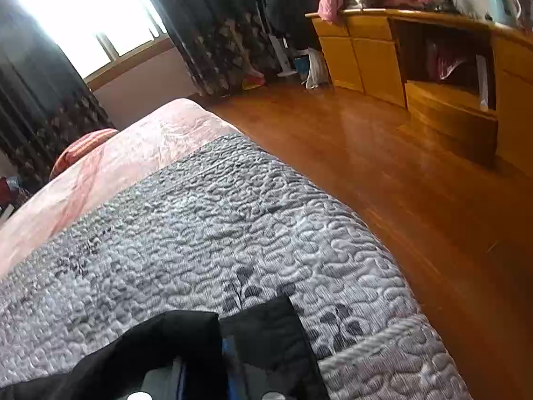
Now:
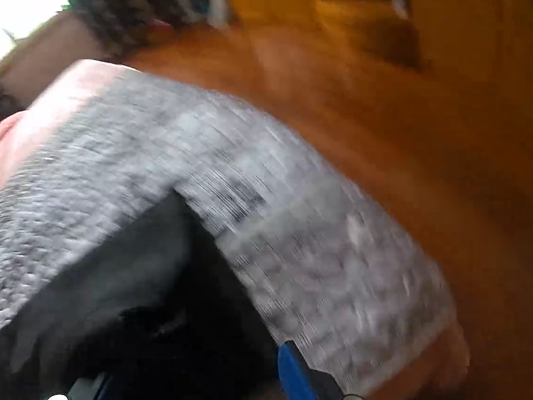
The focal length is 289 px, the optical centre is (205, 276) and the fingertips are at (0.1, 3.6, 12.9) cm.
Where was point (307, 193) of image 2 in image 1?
[396, 330]
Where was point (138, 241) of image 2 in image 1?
[245, 331]
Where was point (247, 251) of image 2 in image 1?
[340, 373]
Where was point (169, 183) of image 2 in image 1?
[278, 284]
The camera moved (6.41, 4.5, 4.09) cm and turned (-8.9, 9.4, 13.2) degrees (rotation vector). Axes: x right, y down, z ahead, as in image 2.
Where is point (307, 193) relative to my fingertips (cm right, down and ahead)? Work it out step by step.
Match in image 1: (396, 330)
Lens distortion: too large to triangulate
Estimated depth ~ 22.2 cm
Right of the camera ~ 8.5 cm
Down from the camera ~ -6.9 cm
Offset = (right, down, depth) - fingertips = (8.5, -6.9, 22.2) - (0.1, 3.6, 12.9) = (8.4, -10.5, 9.3) cm
Between the fingers? no
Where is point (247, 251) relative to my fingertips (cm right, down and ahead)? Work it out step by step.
Match in image 1: (340, 373)
Lens distortion: too large to triangulate
Estimated depth ~ 22.7 cm
Right of the camera = (x - centre x) * depth / focal length = (247 - 205) * 22.7 / 289 = 3.3 cm
Down from the camera = (y - centre y) * depth / focal length = (251 - 276) * 22.7 / 289 = -2.0 cm
Offset = (right, down, depth) - fingertips = (3.3, -2.0, 22.7) - (0.1, 3.6, 12.9) = (3.2, -5.6, 9.8) cm
Between the fingers? no
